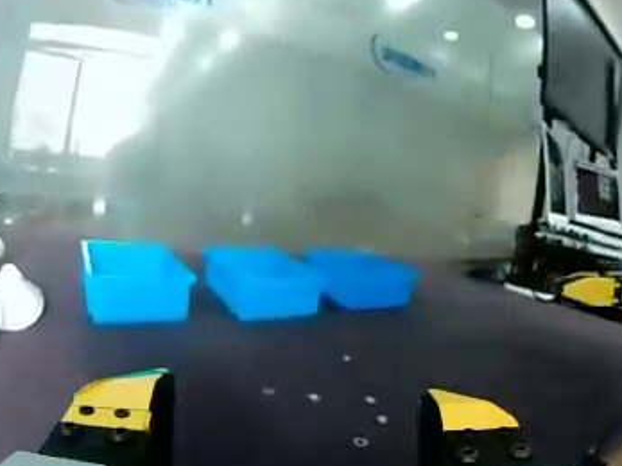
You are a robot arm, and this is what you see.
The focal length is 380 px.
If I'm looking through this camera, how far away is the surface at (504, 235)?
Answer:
It's roughly 1272mm from the lens.
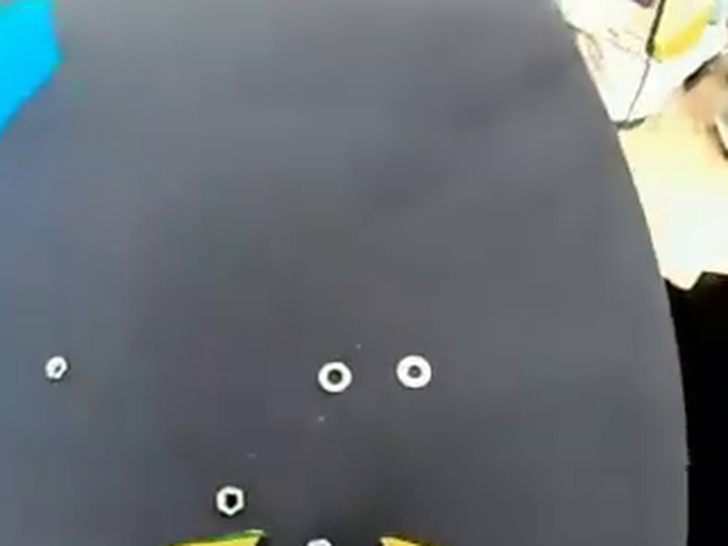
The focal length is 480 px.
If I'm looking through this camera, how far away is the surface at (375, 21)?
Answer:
It's roughly 297mm from the lens.
